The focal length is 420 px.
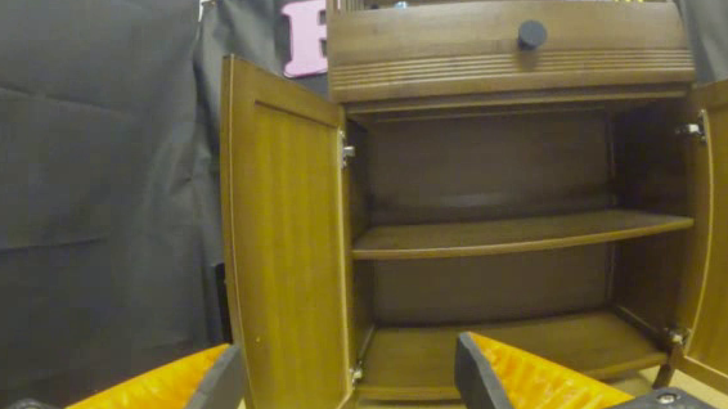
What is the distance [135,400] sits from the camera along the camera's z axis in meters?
0.086

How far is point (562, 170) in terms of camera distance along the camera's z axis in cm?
45.0

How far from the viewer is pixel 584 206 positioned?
0.452m

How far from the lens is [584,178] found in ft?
1.475

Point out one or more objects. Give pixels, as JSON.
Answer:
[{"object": "bare shelf", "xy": [517, 233]}, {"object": "brown wooden shoe cabinet", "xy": [511, 43]}]

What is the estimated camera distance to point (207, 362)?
0.120 meters

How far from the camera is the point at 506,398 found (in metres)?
0.093

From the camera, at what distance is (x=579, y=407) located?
80mm

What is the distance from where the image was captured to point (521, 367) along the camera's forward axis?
0.109 meters
